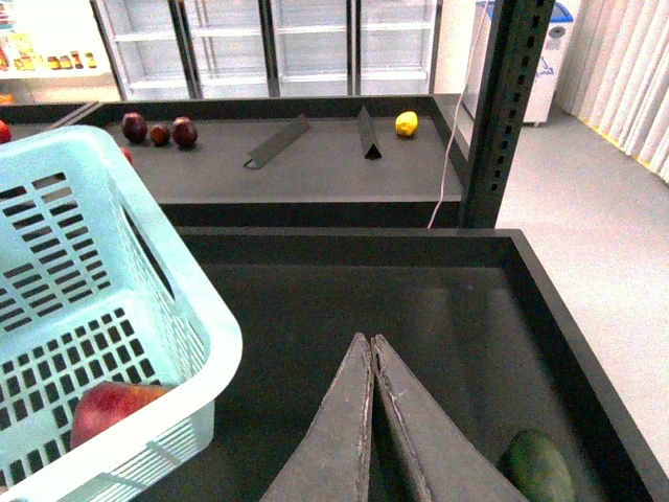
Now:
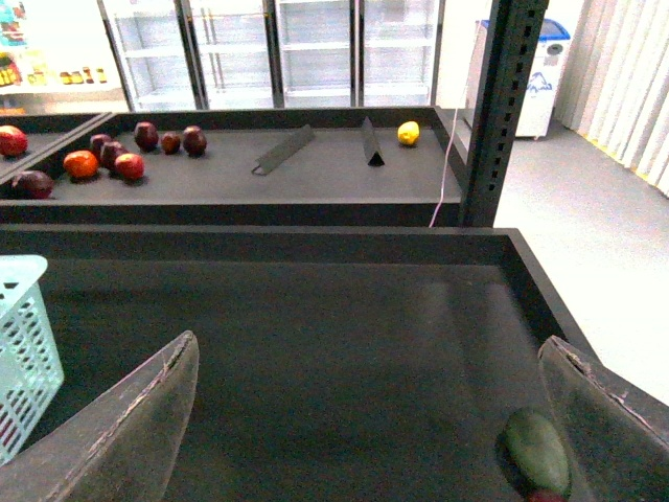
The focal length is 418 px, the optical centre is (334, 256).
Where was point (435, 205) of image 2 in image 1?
[435, 204]
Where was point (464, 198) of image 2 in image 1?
[465, 196]
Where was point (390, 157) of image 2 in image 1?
[388, 149]
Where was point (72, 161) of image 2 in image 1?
hidden
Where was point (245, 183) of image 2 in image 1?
[237, 178]
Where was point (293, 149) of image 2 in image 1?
[287, 141]
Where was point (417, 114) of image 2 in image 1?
[416, 103]
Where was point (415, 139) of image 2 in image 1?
[413, 130]
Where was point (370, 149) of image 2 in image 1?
[367, 140]
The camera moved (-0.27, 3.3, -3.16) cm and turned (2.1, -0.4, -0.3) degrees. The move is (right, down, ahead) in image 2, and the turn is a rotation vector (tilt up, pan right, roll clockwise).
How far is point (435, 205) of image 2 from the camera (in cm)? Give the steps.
In image 1: (435, 204)
Lens distortion: small
Corrected for the turn = (435, 204) rotated by (-2.1, 0.4, 0.3) degrees = (438, 220)
Disparity in y = 220 − 205 = 15 px
Pixels from centre = 220 − 256 = -36 px
Depth = (focal length × move down − pixels from centre × move ahead) ÷ disparity = (418 × 3.3 − (-36) × (-3.16)) ÷ 15 = (1379.4 − 113.76) ÷ 15 = 1265.64 ÷ 15 = 84.4 cm
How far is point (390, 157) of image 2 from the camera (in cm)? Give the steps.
In image 1: (388, 149)
Lens distortion: small
Corrected for the turn = (388, 149) rotated by (-2.1, 0.4, 0.3) degrees = (391, 165)
Disparity in y = 165 − 157 = 8 px, too small to triangulate
Depth ≈ 123.5 cm
